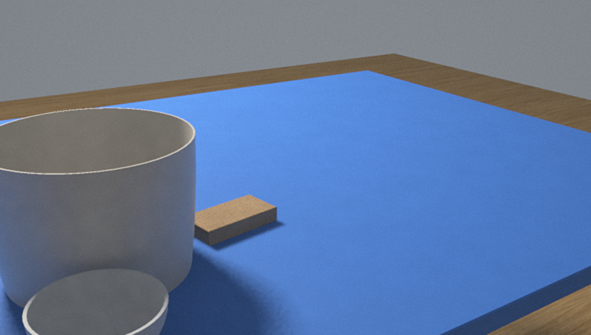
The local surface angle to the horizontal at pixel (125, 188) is 89°.
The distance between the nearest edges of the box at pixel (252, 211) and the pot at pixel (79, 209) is 1.8 cm.
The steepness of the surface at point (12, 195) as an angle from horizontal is 89°.
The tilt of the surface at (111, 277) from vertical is 8°.
